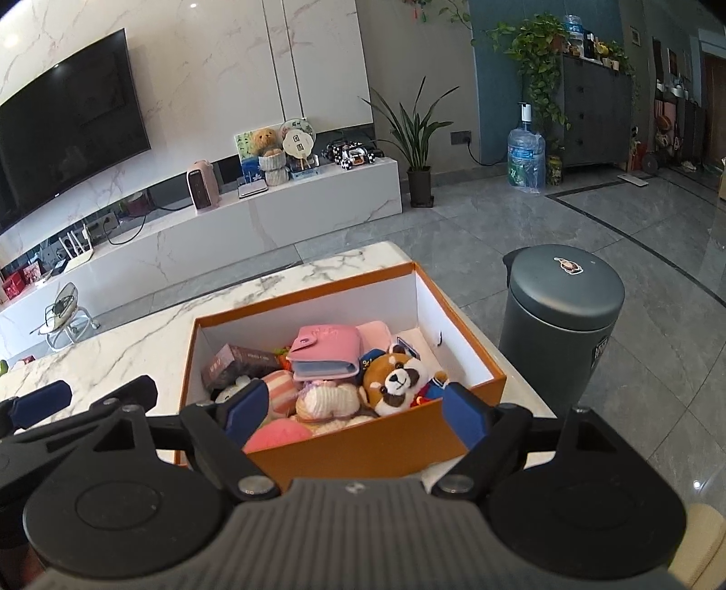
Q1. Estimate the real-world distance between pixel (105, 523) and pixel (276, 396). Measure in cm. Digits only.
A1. 33.1

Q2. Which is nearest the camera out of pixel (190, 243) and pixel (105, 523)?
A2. pixel (105, 523)

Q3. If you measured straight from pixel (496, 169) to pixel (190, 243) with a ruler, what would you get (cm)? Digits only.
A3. 204.1

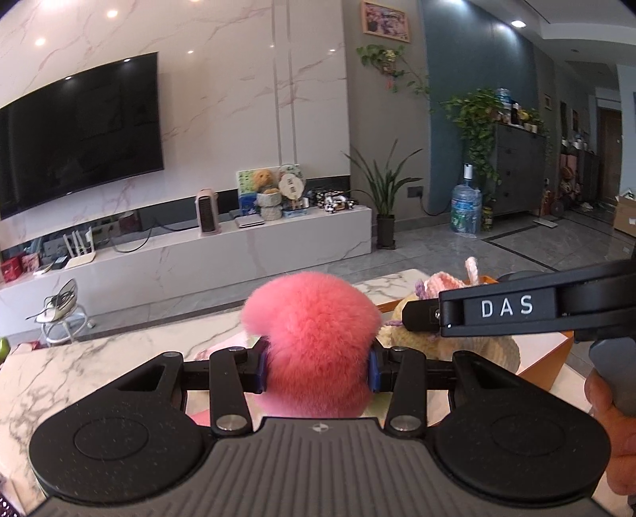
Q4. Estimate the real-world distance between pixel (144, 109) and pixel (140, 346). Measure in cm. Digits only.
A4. 134.5

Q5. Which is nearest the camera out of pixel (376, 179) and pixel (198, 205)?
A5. pixel (198, 205)

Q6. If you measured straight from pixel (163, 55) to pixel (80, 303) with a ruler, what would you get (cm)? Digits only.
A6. 148.3

